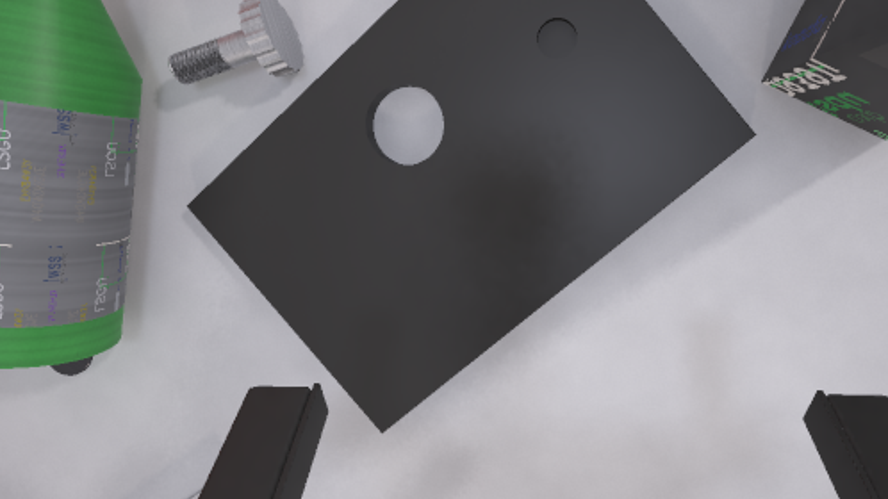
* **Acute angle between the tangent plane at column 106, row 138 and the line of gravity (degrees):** 7
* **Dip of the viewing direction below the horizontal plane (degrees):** 75
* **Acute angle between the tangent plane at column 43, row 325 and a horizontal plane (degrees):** 53
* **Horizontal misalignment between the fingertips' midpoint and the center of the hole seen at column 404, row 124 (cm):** 9.0
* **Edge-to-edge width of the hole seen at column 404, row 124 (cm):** 3.1
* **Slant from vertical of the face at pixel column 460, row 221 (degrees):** 90
